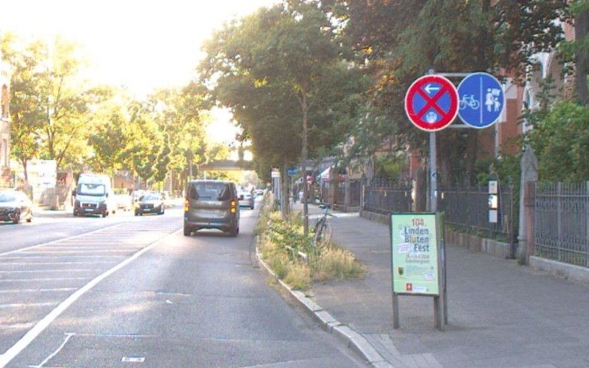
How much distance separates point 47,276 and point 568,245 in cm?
950

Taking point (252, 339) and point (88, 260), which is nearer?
point (252, 339)

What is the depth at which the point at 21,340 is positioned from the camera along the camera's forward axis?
12.4 metres

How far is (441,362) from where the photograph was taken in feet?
37.7

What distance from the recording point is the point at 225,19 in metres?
74.3

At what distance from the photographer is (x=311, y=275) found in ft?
66.0

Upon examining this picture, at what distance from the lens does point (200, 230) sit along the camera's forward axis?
4014cm

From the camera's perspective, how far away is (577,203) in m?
18.4

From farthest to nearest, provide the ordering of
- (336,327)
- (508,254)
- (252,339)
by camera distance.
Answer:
(508,254) → (336,327) → (252,339)

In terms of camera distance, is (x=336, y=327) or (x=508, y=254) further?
(x=508, y=254)

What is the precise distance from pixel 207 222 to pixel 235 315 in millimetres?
23770

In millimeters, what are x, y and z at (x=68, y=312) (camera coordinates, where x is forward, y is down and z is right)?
(15470, 1648, -3047)

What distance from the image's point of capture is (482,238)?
1036 inches

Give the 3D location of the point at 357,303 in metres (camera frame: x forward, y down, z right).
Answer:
(16.91, 1.65, 0.91)

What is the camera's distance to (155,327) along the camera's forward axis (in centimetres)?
1411

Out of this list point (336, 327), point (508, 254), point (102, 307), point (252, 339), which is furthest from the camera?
point (508, 254)

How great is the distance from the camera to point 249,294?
64.3 feet

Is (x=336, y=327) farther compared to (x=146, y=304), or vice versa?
(x=146, y=304)

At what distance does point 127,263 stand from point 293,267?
21.4ft

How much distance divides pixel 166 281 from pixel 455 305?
744cm

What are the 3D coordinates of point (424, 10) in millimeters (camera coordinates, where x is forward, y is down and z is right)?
(25838, -3616, 2838)

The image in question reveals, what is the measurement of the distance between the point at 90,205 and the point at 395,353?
61.6 metres

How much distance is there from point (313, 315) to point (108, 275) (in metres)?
7.34
